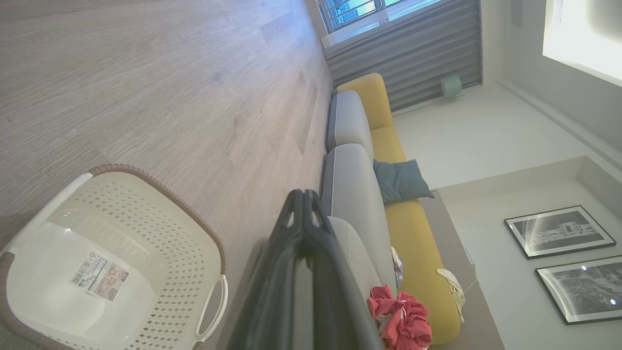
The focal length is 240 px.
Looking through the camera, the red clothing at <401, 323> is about 575 mm away.
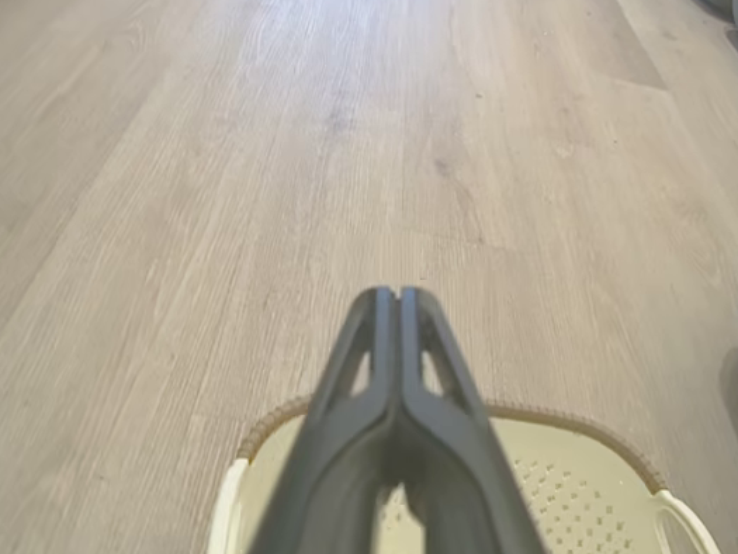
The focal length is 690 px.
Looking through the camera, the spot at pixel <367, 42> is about 1191 mm away.
